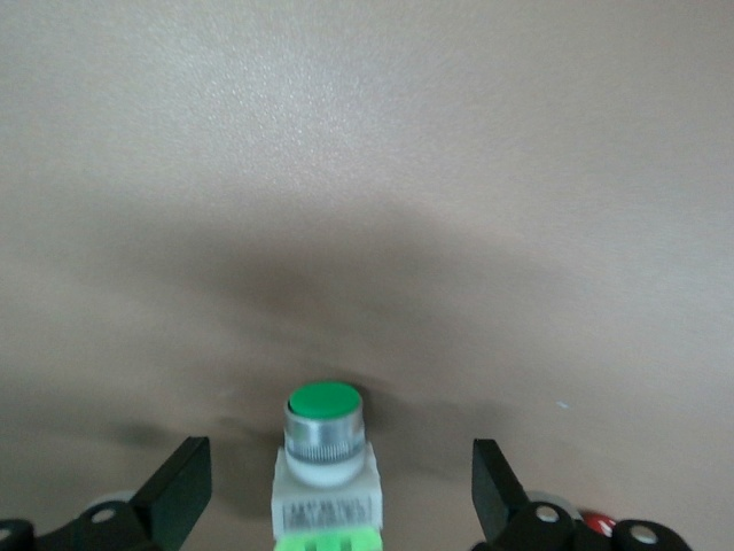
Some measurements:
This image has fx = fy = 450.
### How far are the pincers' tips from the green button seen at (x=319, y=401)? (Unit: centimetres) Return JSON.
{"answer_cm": 2.3}

